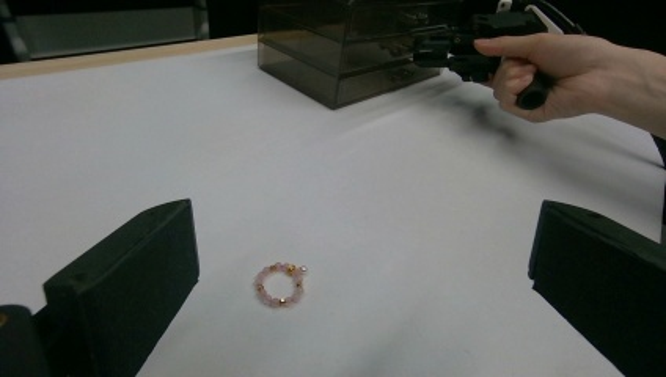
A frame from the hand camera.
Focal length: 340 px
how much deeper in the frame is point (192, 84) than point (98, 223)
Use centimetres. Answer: 15.8 cm
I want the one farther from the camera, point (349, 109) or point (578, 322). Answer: point (349, 109)
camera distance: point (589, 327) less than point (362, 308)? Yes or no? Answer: yes
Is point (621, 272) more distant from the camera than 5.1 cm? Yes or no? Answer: yes
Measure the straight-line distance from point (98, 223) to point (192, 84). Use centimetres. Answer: 20.7 cm
